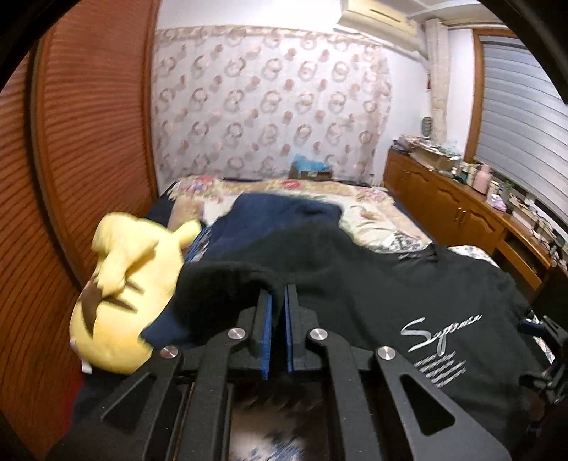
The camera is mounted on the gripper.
pixel of the yellow plush toy	(124, 287)
pixel (208, 174) minus pixel (268, 70) depth	0.43 m
pixel (340, 102) distance to camera	1.64 m
the navy garment at pixel (276, 216) observed depth	0.29 m
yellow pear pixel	not visible
pixel of the wooden cabinet	(464, 219)
